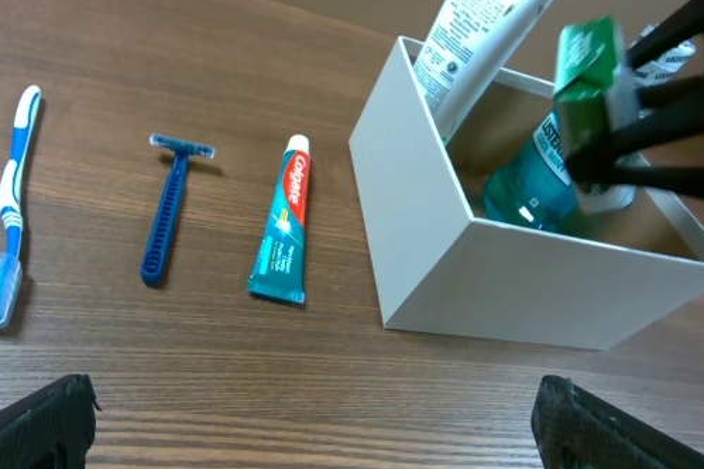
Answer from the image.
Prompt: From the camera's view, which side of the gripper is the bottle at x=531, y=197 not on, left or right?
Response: left

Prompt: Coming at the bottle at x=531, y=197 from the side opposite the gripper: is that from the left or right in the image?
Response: right

